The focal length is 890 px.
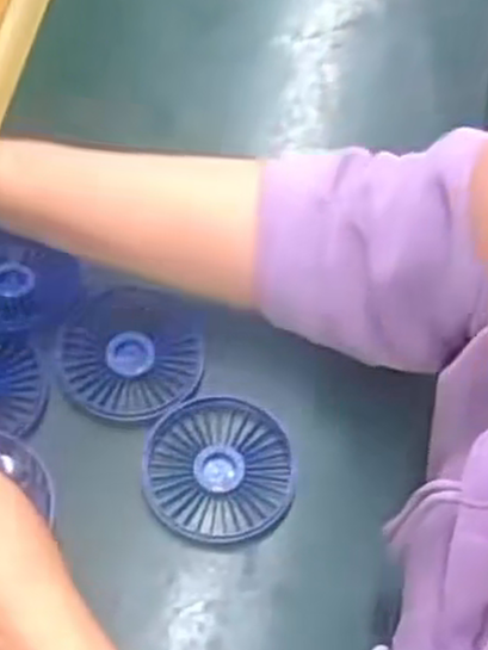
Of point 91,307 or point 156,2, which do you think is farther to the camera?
point 156,2

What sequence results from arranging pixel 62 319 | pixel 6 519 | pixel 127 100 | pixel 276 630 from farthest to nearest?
pixel 127 100 → pixel 62 319 → pixel 276 630 → pixel 6 519

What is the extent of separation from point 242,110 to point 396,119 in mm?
106

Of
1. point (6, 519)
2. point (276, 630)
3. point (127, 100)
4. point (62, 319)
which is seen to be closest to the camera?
point (6, 519)

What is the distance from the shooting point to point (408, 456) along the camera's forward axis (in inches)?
22.43

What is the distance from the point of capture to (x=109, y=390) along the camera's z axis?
20.59 inches

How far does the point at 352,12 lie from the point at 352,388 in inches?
11.27

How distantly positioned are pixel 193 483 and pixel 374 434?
0.136 meters

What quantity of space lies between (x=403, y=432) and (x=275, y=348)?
100mm

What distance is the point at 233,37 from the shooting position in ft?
2.207

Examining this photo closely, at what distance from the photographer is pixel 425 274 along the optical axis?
0.417 metres

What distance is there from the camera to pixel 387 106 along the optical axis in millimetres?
643

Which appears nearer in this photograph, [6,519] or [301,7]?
[6,519]

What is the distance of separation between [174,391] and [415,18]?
13.54 inches

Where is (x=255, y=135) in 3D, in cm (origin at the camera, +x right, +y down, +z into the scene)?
(0.7, -12.6, 63.8)

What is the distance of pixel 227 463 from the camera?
50.7 cm

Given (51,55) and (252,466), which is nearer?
(252,466)

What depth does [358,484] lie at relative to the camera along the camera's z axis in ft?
1.853

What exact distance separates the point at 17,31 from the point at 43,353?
0.247m

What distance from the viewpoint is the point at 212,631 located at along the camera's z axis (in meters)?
0.461

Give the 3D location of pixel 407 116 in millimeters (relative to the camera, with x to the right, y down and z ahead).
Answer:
(111, -138, 640)

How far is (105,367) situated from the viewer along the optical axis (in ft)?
1.750

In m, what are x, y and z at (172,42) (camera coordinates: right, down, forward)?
(-0.051, -0.194, 0.663)
